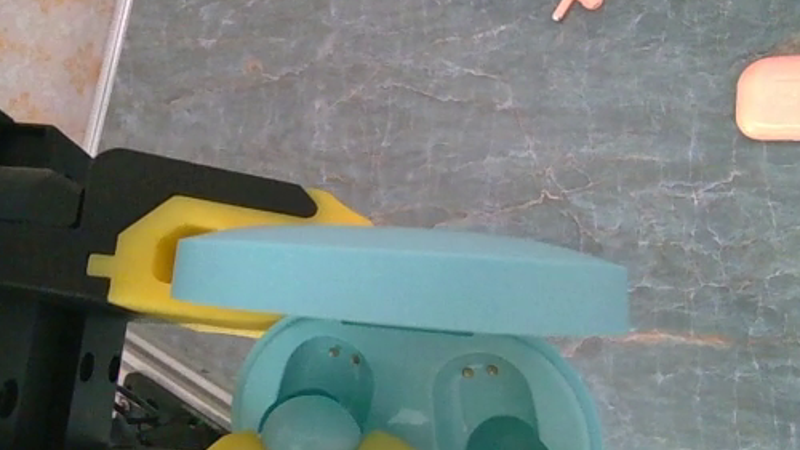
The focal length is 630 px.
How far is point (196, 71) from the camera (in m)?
0.57
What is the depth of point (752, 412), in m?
0.35
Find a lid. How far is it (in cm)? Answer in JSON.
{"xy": [404, 277], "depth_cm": 6.6}
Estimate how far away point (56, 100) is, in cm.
69.0
